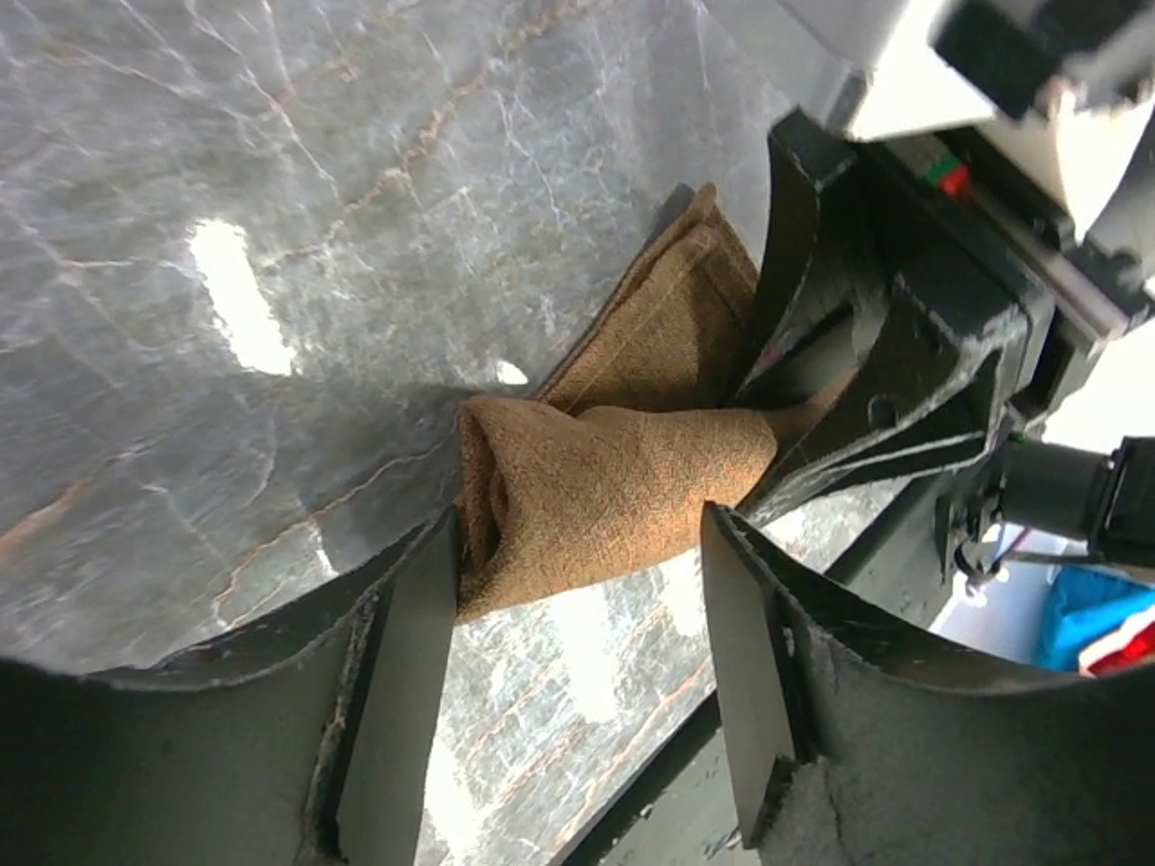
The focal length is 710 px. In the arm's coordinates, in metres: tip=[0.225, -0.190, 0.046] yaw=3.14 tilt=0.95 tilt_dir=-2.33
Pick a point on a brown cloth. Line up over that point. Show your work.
Brown cloth: pixel (591, 477)
Spot straight below the gripper: (554, 514)
Gap right in the image: about 0.013 m
Gap up in the image: about 0.005 m
Image right, in the arm's axes = (cos(yaw), sin(yaw)) = (cos(3.14), sin(3.14)) = (-1.000, 0.002)
Image up, in the arm's axes = (-sin(yaw), cos(yaw)) = (-0.002, -1.000)
Move = gap right * image right + gap up * image up = 0.013 * (-1.000, 0.002) + 0.005 * (-0.002, -1.000) = (-0.013, -0.005) m
New position = tip + move = (0.225, -0.190) + (-0.013, -0.005) = (0.212, -0.195) m
Length of the move = sqrt((-0.013)^2 + (-0.005)^2) = 0.014 m
Lined up to begin with (within 0.02 m)? 0.014 < 0.02, so yes
